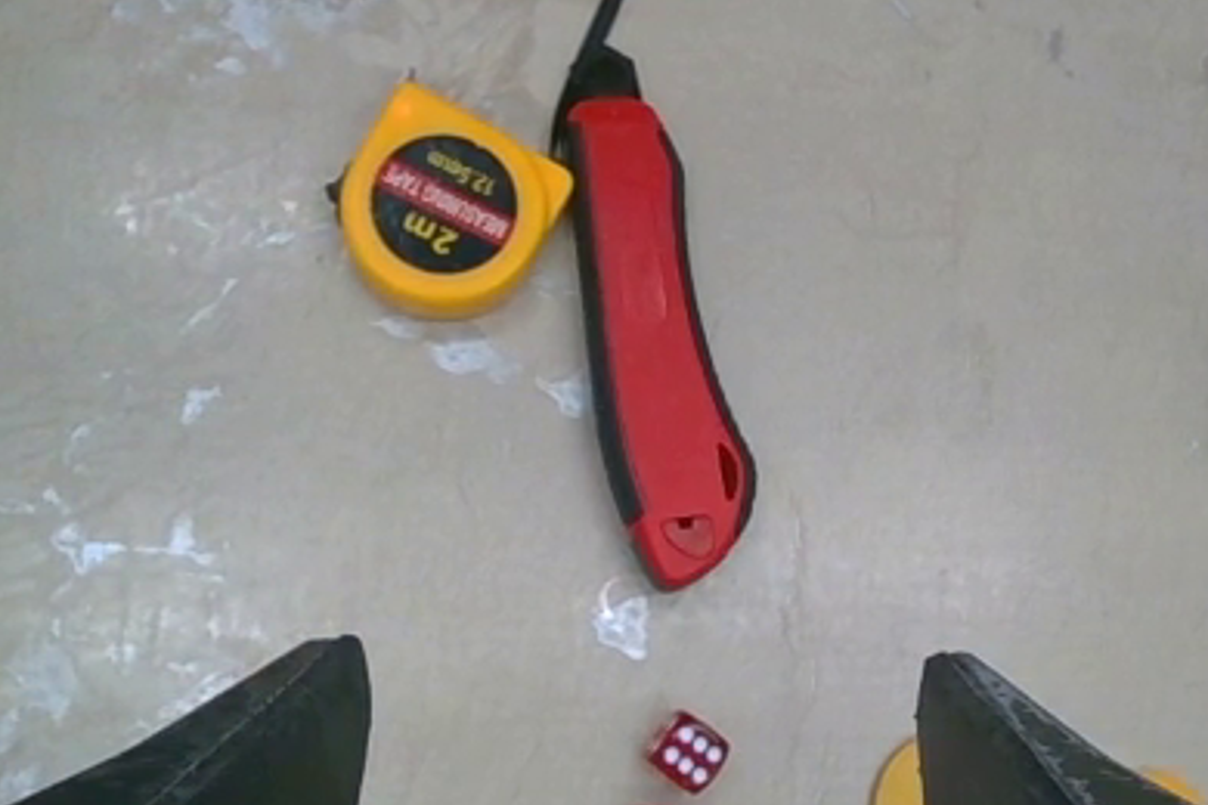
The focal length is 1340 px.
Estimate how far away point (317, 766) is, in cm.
12.7
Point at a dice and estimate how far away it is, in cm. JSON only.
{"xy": [686, 750], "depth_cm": 36.9}
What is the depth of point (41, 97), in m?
0.373
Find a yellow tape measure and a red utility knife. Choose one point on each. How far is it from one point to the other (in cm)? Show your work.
Yellow tape measure: pixel (447, 196), depth ≈ 37.1 cm
Red utility knife: pixel (676, 456), depth ≈ 37.2 cm
Offset across the image ≈ 9.6 cm
Depth offset = 37.2 − 37.1 = 0.1 cm
Total distance = √(offset across the image² + depth offset²) = √(9.6² + 0.1²) = 9.6 cm
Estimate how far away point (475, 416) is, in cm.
38.4
